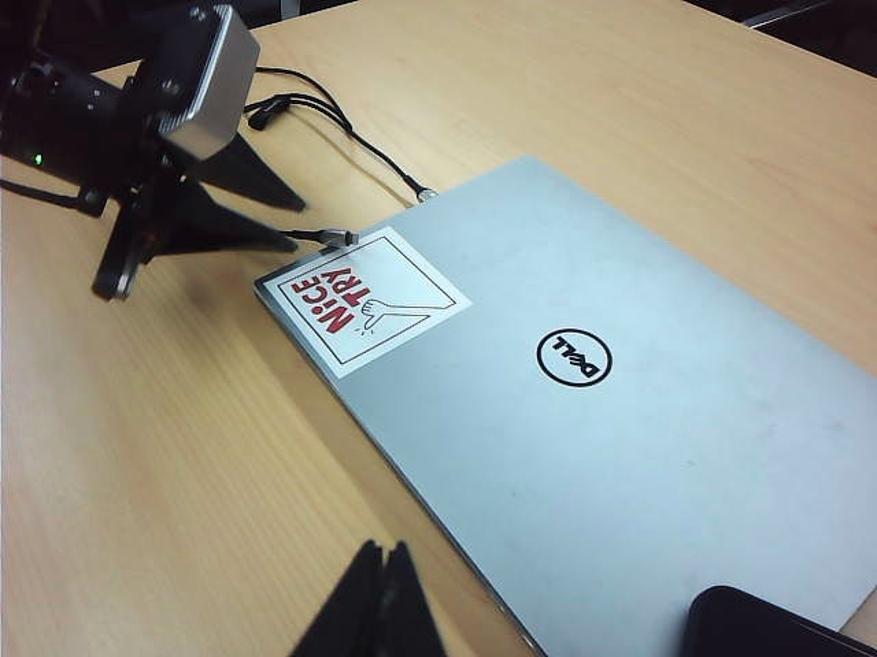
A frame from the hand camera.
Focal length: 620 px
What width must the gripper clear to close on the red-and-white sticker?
Approx. 0.089 metres.
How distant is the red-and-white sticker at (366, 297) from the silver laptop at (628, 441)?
Approx. 0.166 metres.
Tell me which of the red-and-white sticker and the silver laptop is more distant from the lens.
The red-and-white sticker.
